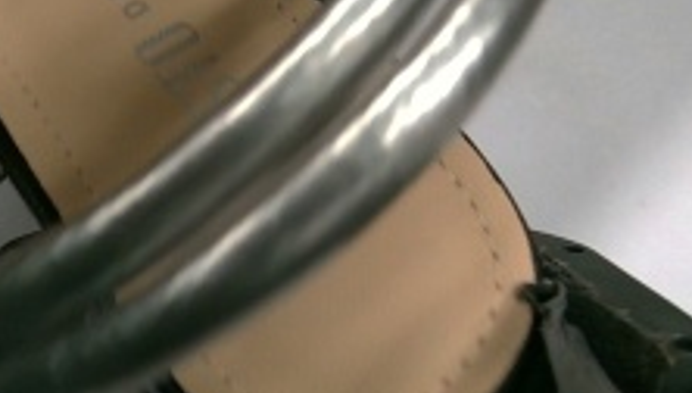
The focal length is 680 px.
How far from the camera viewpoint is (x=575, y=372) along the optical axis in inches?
3.14

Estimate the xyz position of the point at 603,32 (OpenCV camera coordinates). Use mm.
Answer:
(60, -38, 175)

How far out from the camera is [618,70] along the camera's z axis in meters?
0.172

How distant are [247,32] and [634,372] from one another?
6.3 centimetres

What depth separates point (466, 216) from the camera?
0.280ft

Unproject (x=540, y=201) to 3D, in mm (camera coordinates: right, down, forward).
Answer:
(40, 1, 153)

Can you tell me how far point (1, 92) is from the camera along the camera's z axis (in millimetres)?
85

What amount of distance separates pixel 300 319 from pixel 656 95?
0.128 metres

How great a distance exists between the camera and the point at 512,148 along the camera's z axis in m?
0.156

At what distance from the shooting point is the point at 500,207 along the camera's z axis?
8.7cm

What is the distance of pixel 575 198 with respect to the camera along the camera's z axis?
156 mm

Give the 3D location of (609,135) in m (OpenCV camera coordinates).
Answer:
(0.058, -0.013, 0.164)

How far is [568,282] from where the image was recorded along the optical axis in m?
0.087

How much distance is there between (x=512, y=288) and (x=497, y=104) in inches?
3.25

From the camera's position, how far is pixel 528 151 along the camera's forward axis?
0.156 meters
